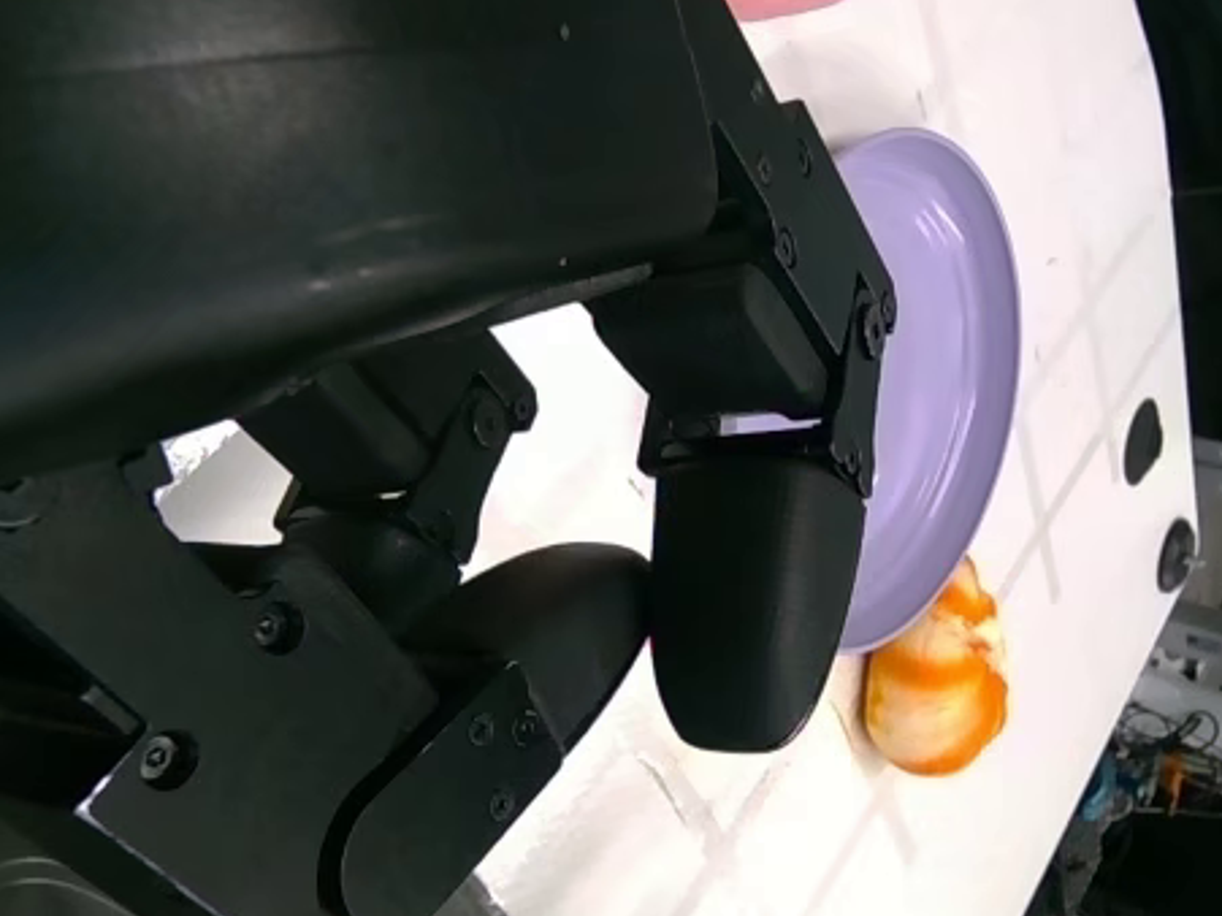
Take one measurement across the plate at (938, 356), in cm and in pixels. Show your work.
True size ≈ 19.8 cm
Edge pixels: (926, 131), (932, 599)
Size in pixels = √((932 − 926)² + (599 − 131)²) = 468 px
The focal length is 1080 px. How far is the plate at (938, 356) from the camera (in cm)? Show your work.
Depth = focal length × true size ÷ size in pixels = 1080 × 19.8 ÷ 468 = 45.7 cm
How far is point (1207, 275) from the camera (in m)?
0.97
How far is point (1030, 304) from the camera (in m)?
0.55
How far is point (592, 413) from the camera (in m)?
0.33
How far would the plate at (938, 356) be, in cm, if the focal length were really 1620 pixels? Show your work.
Depth = focal length × true size ÷ size in pixels = 1620 × 19.8 ÷ 468 = 68.5 cm
